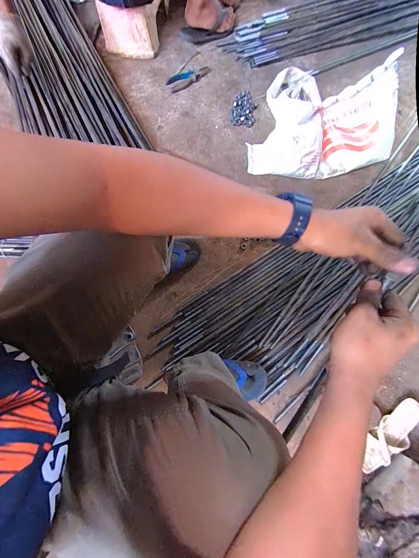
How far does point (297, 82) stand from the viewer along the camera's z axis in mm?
744

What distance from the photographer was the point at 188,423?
0.825 feet

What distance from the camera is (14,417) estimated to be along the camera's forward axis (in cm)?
21.6

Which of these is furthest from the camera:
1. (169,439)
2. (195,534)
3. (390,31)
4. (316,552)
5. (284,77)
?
(390,31)

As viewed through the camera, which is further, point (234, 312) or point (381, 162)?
point (381, 162)

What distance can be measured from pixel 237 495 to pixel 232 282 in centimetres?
56.2

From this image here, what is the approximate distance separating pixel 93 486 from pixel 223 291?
0.54 metres

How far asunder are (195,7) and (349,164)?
81.3 cm

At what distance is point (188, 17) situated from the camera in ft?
2.89

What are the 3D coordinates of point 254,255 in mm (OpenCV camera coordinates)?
(147, -78, 764)

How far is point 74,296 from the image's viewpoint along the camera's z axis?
0.998 ft

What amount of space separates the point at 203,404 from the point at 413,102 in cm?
133.6

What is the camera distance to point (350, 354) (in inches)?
8.83

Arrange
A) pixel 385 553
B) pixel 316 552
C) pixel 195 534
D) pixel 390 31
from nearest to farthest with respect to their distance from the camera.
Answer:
pixel 316 552 < pixel 195 534 < pixel 385 553 < pixel 390 31

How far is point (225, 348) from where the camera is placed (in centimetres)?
68.4

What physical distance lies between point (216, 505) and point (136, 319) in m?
0.56

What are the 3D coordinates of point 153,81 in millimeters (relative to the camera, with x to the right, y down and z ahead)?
(-218, -762, 897)

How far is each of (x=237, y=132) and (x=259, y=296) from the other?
24.53 inches

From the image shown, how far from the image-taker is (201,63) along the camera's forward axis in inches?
35.86

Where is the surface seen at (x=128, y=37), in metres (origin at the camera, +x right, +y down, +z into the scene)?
(-0.299, -0.890, 0.856)

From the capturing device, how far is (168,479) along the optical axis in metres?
0.22

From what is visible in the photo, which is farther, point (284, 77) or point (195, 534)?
point (284, 77)
